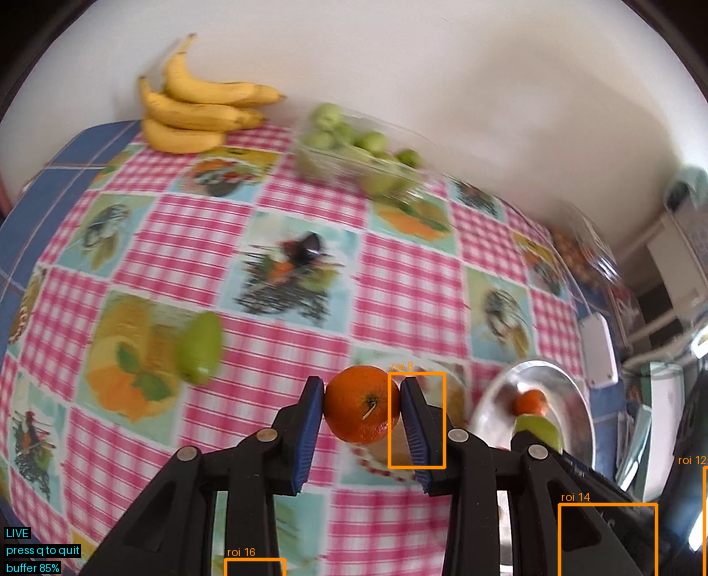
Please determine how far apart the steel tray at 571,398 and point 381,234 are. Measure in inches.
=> 12.4
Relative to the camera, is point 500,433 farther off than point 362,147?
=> no
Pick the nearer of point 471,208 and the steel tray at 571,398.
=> steel tray at 571,398
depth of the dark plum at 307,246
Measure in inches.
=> 9.5
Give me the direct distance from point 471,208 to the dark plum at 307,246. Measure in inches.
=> 11.4
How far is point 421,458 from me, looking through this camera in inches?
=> 2.8
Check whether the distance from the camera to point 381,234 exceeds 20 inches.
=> no
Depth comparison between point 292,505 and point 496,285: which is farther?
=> point 496,285
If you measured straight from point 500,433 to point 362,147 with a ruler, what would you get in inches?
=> 15.3
